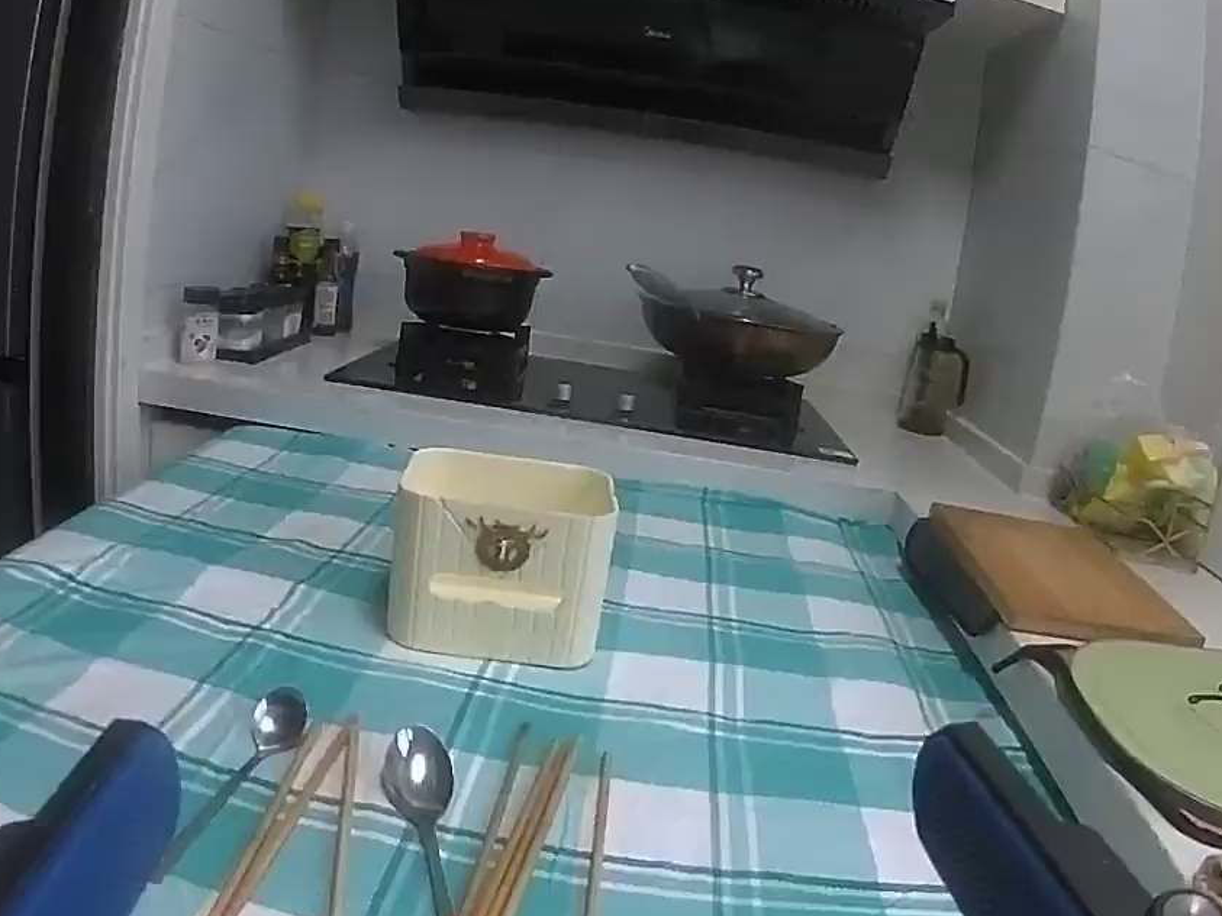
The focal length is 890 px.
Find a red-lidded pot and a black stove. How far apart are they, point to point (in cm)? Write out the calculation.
Red-lidded pot: pixel (457, 286), depth ≈ 129.7 cm
Black stove: pixel (457, 364), depth ≈ 132.9 cm
Difference across the image ≈ 11.3 cm
Depth difference = 132.9 − 129.7 = 3.2 cm
Total distance = √(difference across the image² + depth difference²) = √(11.3² + 3.2²) = 11.7 cm
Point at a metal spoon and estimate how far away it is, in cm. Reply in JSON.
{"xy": [416, 770], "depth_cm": 47.5}
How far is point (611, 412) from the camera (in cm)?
122.8
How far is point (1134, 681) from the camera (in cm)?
54.0
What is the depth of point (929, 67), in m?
1.42
